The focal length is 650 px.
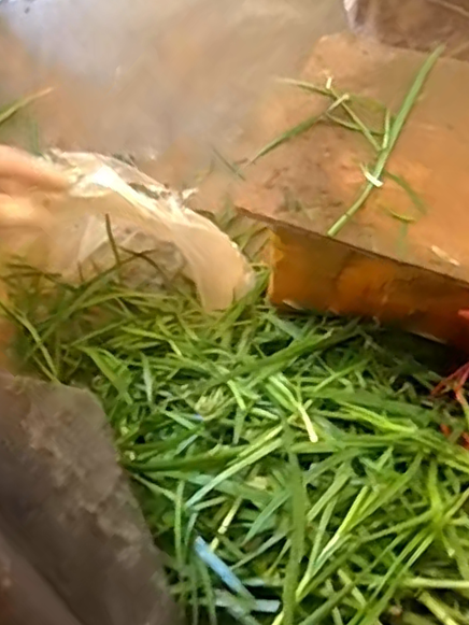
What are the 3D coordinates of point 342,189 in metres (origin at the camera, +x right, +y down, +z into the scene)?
(0.114, -0.130, 0.680)

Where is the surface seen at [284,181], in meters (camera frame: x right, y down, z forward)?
(0.055, -0.146, 0.711)

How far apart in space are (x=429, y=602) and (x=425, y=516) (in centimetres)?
6.5

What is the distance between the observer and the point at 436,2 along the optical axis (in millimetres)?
1102

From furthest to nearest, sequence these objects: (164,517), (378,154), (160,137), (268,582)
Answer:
(160,137) → (378,154) → (164,517) → (268,582)

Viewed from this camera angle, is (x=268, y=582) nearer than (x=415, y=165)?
Yes

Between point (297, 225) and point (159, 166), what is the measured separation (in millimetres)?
542

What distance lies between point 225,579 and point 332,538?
9.4 centimetres

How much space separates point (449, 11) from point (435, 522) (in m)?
0.92

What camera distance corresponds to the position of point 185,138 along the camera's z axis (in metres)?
1.18

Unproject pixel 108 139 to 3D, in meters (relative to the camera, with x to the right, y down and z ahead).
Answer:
(-0.232, -0.319, 1.184)

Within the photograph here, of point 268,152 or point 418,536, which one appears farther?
point 268,152

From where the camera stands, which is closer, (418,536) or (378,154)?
(418,536)

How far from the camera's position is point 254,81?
4.100ft

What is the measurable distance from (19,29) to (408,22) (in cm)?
81.9

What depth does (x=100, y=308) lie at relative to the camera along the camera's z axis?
1025 mm

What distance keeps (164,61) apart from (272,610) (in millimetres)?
1095

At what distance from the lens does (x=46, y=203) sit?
938 mm

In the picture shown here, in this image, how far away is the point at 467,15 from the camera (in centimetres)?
110.6

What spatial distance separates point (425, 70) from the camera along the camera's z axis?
2.526ft

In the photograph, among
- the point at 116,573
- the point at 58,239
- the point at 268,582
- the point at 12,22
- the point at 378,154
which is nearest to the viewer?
the point at 116,573

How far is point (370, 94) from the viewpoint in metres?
0.75

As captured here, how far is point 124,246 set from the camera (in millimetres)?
1035
